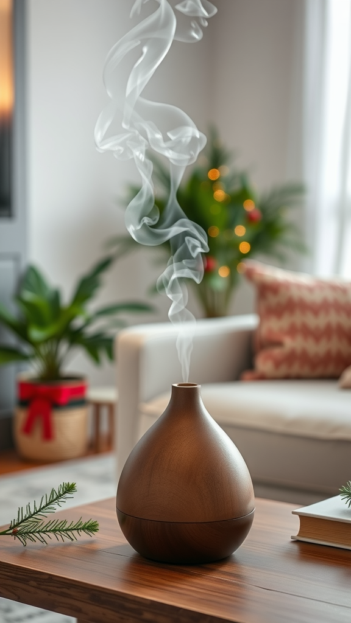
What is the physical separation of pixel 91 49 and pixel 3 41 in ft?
2.02

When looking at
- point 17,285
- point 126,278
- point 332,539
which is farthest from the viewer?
point 126,278

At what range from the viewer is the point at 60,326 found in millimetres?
3215

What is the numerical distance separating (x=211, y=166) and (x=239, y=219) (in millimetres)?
343

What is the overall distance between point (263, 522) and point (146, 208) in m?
1.89

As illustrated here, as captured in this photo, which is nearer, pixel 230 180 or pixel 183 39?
pixel 230 180

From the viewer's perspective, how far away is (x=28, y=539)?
114 cm

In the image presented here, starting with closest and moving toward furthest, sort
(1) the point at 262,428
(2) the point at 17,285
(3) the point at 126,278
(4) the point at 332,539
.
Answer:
(4) the point at 332,539, (1) the point at 262,428, (2) the point at 17,285, (3) the point at 126,278

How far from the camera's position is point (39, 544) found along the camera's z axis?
1.13m

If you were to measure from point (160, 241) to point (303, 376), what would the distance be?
0.96 metres

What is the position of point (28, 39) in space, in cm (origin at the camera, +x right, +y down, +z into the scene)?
(-64, -119, 352)

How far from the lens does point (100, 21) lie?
387 centimetres

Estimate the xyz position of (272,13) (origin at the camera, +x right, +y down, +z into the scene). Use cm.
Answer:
(50, -155, 420)

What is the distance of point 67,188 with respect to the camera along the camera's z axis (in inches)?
149

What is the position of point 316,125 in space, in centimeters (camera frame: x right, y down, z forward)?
(69, -92, 396)

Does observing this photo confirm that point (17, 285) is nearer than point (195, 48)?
Yes

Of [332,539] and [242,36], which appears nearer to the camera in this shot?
[332,539]

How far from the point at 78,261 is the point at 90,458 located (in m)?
0.99

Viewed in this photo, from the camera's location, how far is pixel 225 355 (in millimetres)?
2641

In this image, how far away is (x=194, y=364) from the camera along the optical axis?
8.30 ft

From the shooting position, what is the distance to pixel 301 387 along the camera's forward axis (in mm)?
2387

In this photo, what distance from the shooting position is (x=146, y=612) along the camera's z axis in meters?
0.92

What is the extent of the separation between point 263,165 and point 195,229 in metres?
3.07
